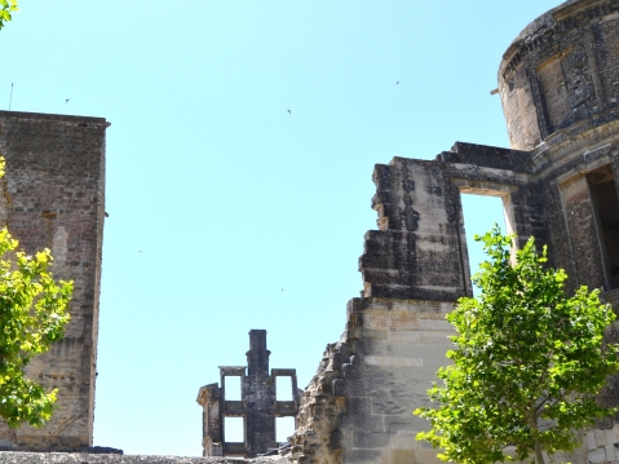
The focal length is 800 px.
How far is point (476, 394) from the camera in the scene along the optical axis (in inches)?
382

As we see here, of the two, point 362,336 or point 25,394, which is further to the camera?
point 362,336

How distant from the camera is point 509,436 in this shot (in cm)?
950

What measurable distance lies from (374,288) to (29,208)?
7872mm

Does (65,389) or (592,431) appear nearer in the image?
(592,431)

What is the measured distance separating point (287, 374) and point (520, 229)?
58.2ft

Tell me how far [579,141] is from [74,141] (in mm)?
9868

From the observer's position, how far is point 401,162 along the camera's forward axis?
12.7m

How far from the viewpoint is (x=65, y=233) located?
15.8 metres

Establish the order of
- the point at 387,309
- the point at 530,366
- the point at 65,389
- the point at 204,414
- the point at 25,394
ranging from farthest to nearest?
1. the point at 204,414
2. the point at 65,389
3. the point at 387,309
4. the point at 530,366
5. the point at 25,394

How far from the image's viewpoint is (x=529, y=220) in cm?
1337

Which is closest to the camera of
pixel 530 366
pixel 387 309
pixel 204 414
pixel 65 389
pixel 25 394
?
pixel 25 394

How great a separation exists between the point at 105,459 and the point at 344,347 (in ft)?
12.1

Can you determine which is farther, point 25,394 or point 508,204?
point 508,204

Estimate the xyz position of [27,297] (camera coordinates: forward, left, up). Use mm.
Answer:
(7701, 2768, -648)

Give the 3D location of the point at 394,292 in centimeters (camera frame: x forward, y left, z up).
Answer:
(1172, -123, -88)

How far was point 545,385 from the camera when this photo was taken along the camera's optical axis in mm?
9630

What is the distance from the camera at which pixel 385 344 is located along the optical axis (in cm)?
1131

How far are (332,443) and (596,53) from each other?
7.63 metres

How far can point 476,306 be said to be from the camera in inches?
395

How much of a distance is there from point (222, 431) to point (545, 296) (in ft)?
66.6

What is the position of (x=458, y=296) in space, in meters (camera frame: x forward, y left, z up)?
(12.17, -2.21, -0.97)

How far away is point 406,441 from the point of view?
1078 cm
